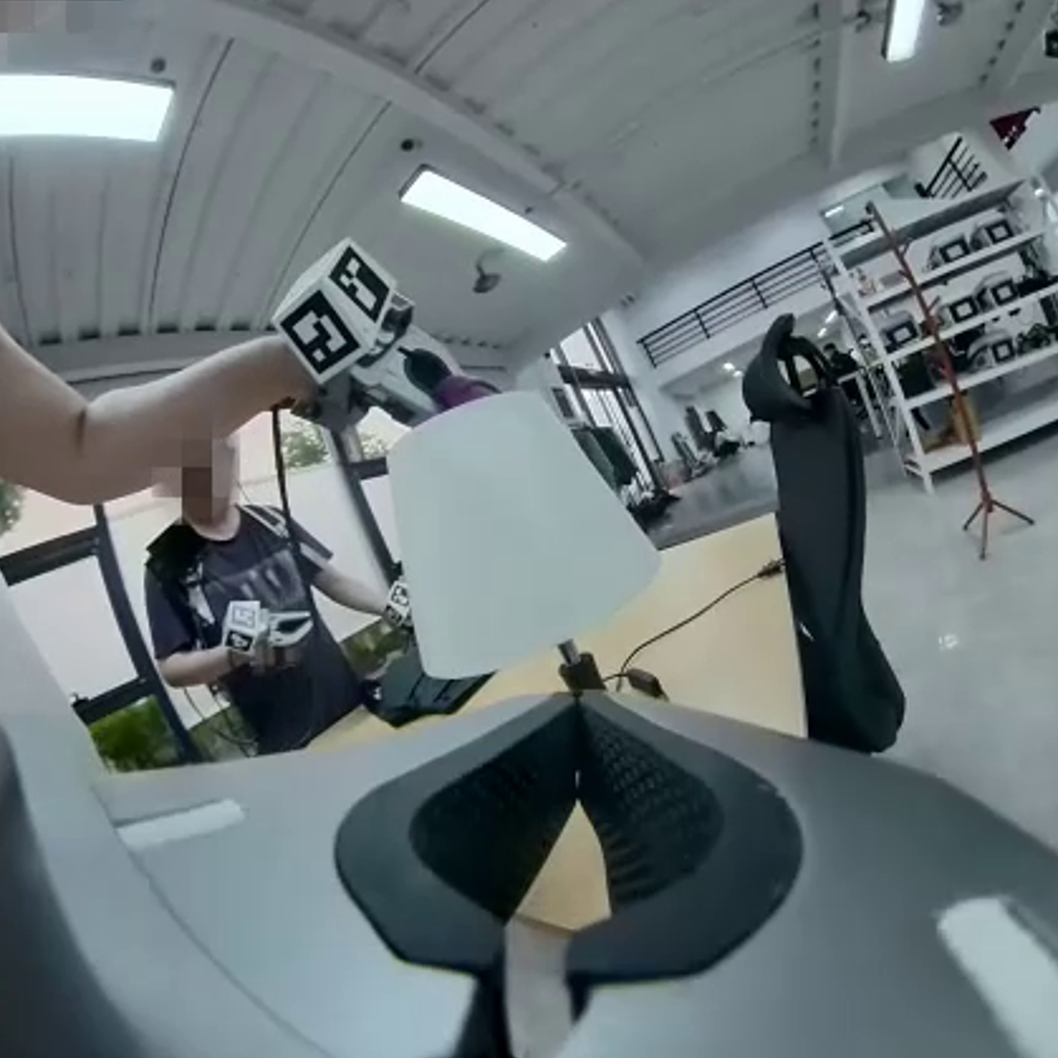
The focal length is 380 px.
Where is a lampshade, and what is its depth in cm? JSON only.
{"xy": [503, 531], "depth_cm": 22.6}
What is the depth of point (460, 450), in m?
0.236
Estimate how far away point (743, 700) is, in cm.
35.8
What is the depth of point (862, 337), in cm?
268.2
